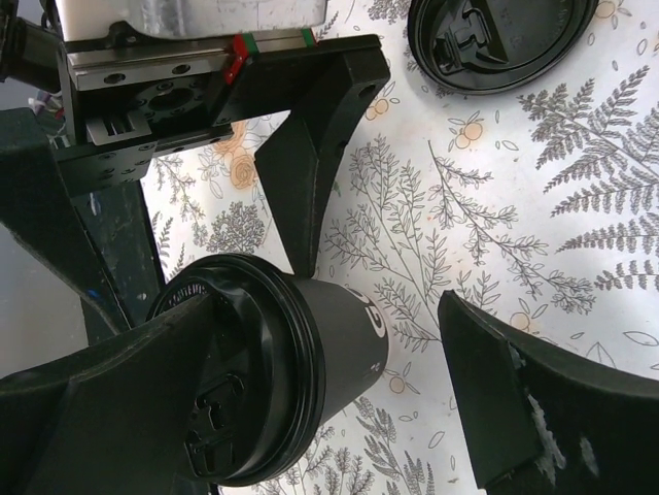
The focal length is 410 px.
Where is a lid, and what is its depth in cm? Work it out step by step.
Location: (479, 46)
Opposite edges: (411, 46), (571, 46)
Apparent size = 571 - 411 = 160 px
Physical size ≈ 8.0 cm
Distance from the camera = focal length · physical size / apparent size = 410 · 8.0 / 160 = 20.5 cm
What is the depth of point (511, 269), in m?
0.207
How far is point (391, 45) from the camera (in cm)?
25.3
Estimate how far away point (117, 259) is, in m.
0.392
